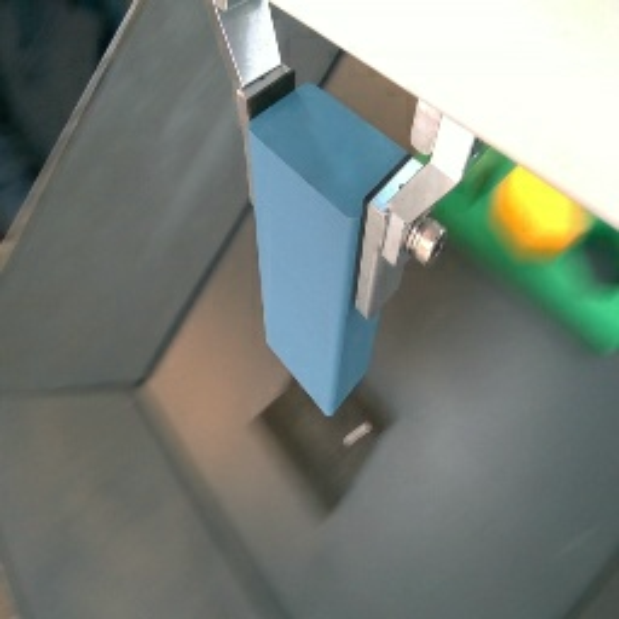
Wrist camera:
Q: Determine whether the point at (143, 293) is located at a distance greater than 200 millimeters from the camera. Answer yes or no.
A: yes
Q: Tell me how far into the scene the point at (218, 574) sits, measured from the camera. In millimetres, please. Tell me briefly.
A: The camera is 452 millimeters from the point at (218, 574).
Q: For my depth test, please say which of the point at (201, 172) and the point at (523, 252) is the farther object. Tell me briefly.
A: The point at (201, 172) is the farther one.
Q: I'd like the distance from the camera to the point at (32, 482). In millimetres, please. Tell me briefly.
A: I'd estimate 465 millimeters.
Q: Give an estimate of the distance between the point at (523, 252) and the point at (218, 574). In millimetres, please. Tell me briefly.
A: Roughly 428 millimeters.
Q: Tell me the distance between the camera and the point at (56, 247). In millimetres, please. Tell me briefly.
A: I'd estimate 482 millimeters.
